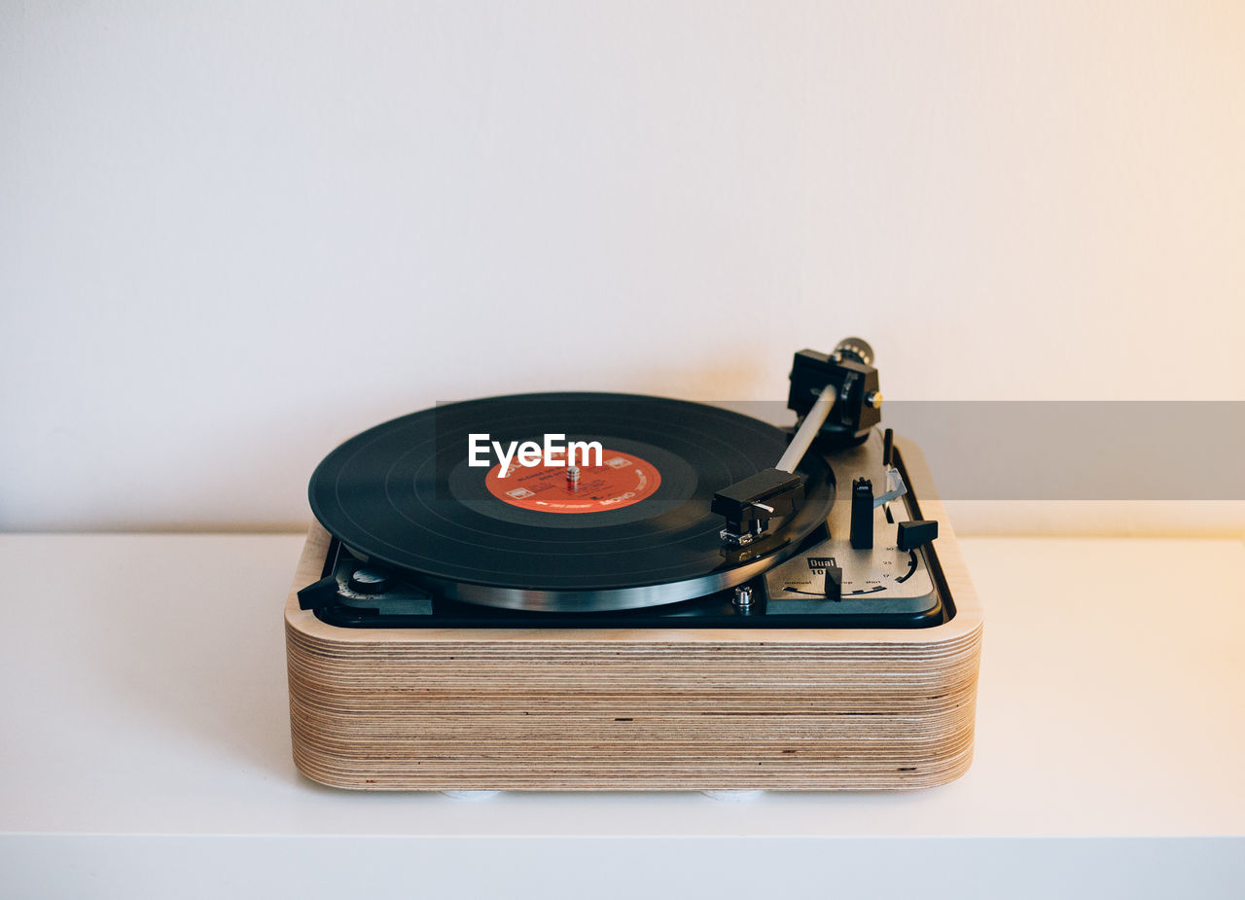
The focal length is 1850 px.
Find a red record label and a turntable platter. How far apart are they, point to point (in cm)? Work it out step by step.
Red record label: at (581, 494), depth ≈ 107.4 cm
Turntable platter: at (555, 517), depth ≈ 103.6 cm
Gap in the image plane ≈ 1.7 cm
Depth gap = 107.4 - 103.6 = 3.8 cm
Total distance = √(gap in the image plane² + depth gap²) = √(1.7² + 3.8²) = 4.2 cm
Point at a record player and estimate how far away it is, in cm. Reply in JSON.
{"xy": [634, 597], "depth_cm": 95.8}
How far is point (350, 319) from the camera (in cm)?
129.3
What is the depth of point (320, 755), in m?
0.978
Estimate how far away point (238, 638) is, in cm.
116.9
